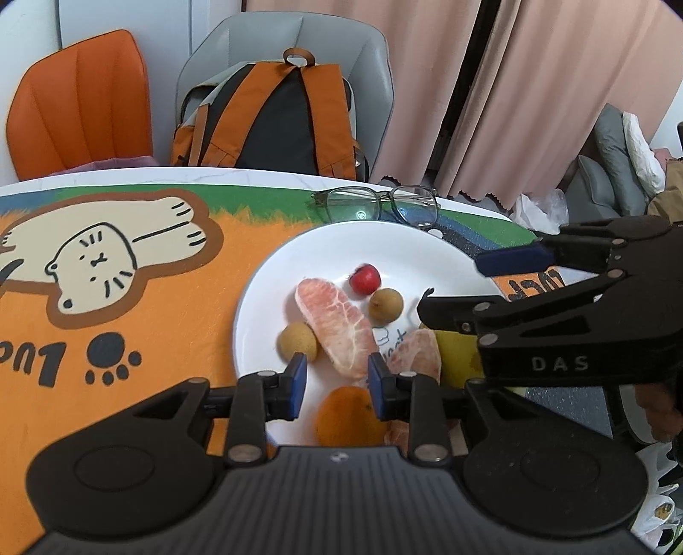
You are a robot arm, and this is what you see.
Give me the depth of pixel (463, 205). Answer in cm. -> 37.1
How much deeper does pixel (471, 54) sit in the image than pixel (311, 368) (cm)? -> 83.9
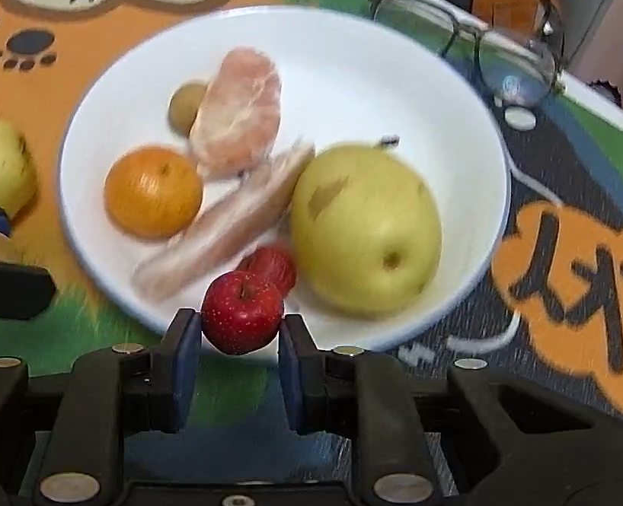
Give me the depth of pixel (384, 192). Answer in cm. -> 20.1
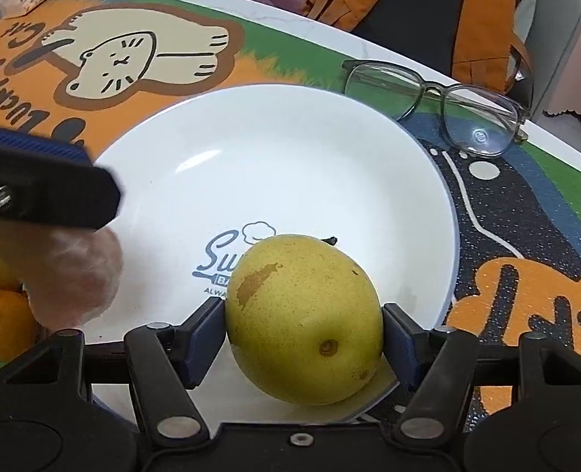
Give me the depth of pixel (247, 65). Answer in cm. -> 32.9
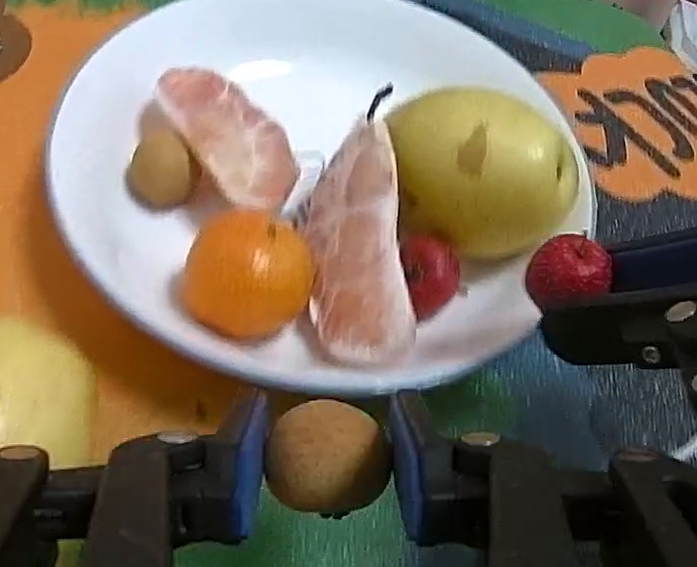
Give me the depth of pixel (426, 554). Answer in cm. -> 21.9
